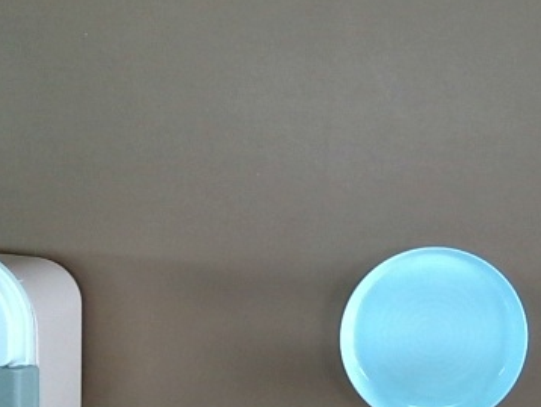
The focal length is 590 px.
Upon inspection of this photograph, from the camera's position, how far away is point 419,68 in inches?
22.07

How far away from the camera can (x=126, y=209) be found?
0.616 m

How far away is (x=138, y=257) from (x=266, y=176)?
156 millimetres

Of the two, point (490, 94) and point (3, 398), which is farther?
point (490, 94)

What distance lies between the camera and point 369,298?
56.8 centimetres

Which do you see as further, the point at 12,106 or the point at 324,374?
the point at 12,106

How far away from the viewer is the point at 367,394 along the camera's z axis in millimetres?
563

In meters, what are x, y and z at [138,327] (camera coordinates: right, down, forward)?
(-0.135, 0.129, 0.619)

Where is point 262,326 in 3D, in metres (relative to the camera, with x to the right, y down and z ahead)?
(-0.008, 0.125, 0.597)

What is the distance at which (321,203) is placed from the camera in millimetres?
582

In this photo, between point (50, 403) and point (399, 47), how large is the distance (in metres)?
0.453

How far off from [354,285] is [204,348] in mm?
168

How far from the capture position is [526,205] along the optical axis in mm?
547

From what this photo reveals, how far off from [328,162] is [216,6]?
182 mm

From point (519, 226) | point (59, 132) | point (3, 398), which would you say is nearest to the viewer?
point (3, 398)

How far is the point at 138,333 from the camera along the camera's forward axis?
24.37 inches

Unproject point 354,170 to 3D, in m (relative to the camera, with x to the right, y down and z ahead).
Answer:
(0.083, -0.032, 0.575)

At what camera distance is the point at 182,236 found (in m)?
0.607

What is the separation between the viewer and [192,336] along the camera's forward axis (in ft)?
2.000

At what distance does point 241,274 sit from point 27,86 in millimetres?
278

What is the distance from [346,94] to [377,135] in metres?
0.049

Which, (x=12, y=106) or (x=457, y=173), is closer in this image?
(x=457, y=173)

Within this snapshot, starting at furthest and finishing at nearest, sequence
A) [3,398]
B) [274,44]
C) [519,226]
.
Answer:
1. [274,44]
2. [519,226]
3. [3,398]
